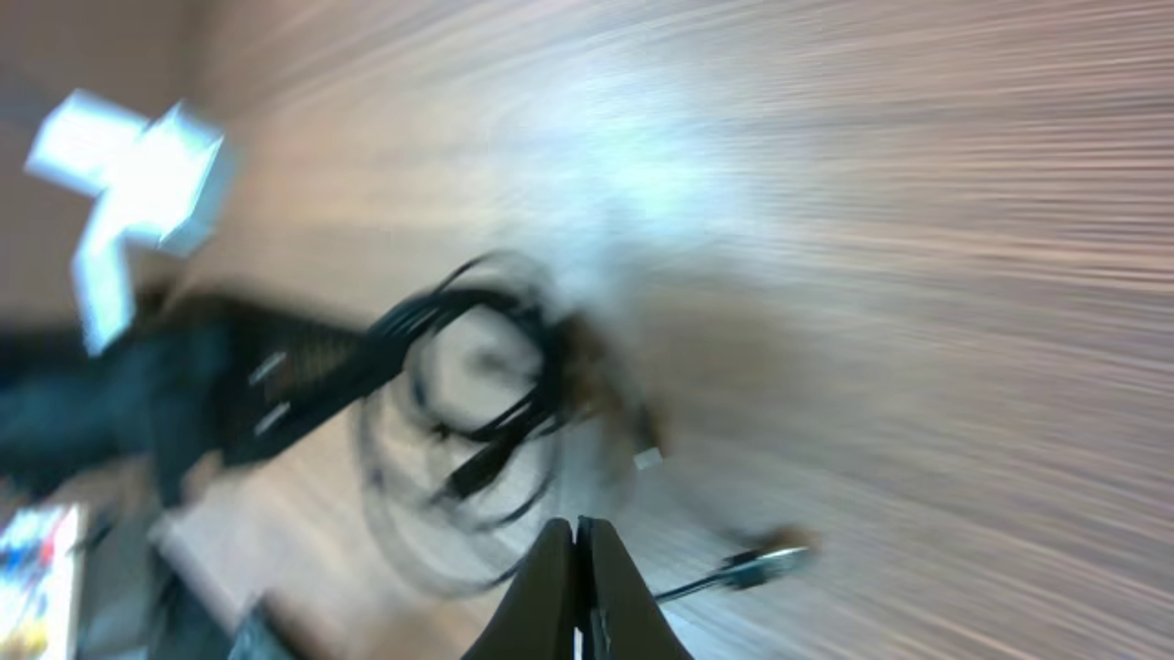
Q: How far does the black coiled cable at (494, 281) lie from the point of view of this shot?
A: 14.1 inches
